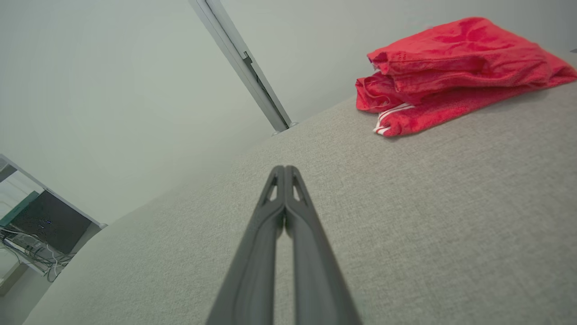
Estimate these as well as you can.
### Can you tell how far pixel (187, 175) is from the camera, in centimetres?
85.7

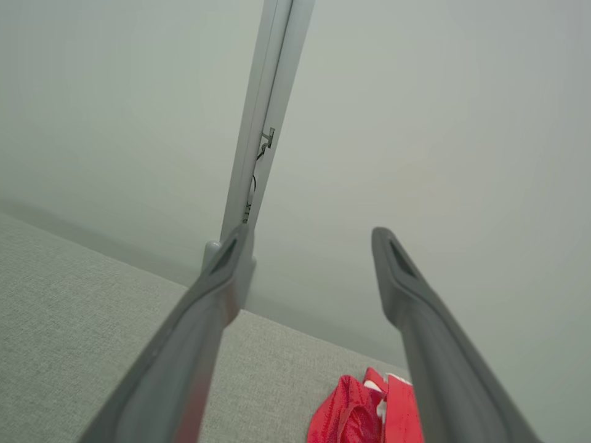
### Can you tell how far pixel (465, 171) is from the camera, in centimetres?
44.3

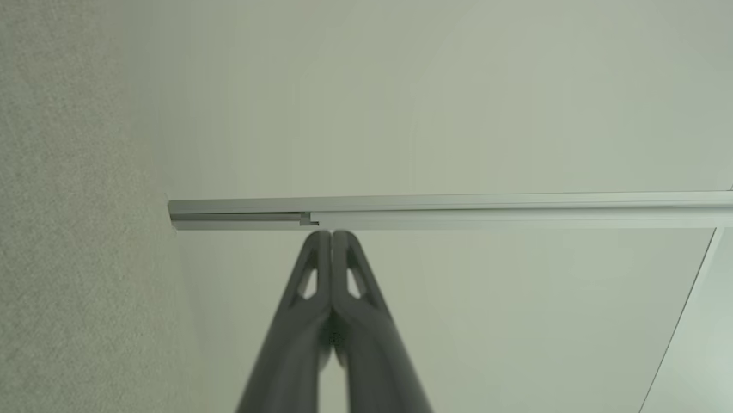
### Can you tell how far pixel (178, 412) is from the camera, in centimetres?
38.9

